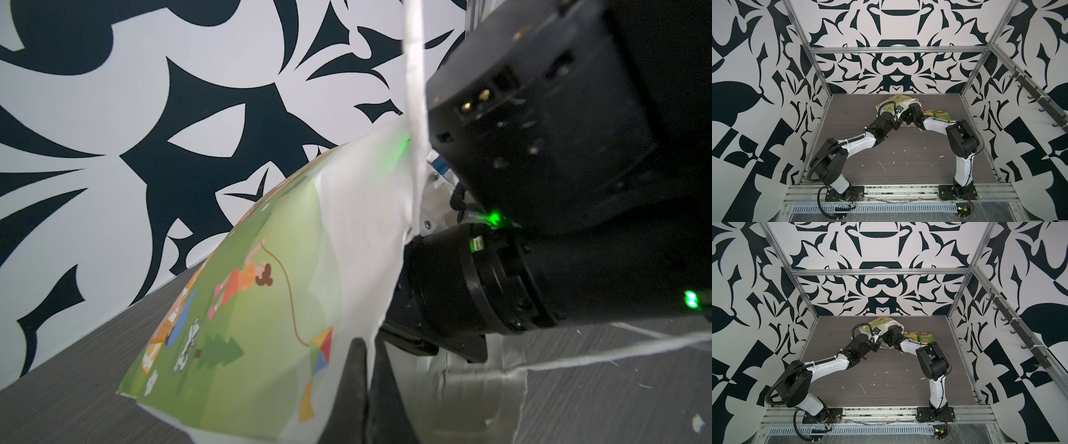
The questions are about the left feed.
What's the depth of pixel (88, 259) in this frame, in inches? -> 13.9 in
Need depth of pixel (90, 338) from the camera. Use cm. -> 35.6 cm
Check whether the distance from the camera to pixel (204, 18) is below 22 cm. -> nope
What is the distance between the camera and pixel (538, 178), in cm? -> 7.3 cm
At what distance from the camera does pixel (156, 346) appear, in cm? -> 15.0 cm
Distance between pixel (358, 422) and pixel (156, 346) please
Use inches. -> 6.1 in
